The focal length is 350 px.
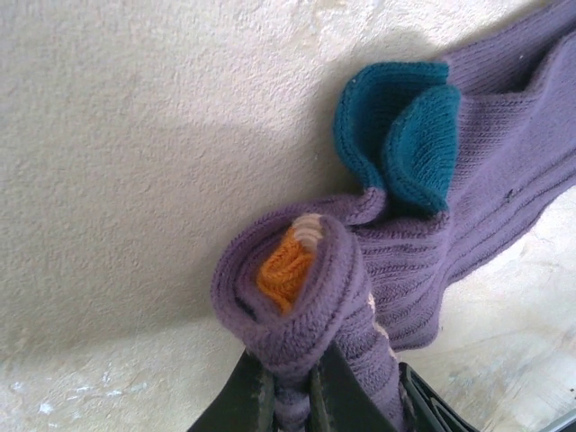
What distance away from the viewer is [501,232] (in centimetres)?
14.3

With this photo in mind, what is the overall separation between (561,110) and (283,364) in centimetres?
13.9

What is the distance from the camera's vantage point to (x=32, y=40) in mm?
62

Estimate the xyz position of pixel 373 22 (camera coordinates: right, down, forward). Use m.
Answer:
(0.024, -0.050, 0.092)

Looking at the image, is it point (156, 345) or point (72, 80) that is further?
point (156, 345)

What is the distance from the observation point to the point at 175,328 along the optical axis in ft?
0.320

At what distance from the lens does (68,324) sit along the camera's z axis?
8.3 cm

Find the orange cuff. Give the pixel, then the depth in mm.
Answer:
[286,261], 83 mm

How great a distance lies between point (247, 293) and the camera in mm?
81

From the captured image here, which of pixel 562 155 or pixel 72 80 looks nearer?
pixel 72 80

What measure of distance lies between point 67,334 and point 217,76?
0.071 metres

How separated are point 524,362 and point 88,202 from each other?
285 millimetres

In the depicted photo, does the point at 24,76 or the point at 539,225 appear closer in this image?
the point at 24,76

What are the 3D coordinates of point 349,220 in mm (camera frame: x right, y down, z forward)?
(17, 2, 90)

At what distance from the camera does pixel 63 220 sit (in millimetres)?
75

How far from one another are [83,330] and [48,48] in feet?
0.208

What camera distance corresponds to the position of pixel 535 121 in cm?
12.5

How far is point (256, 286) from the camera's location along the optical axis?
0.273 ft
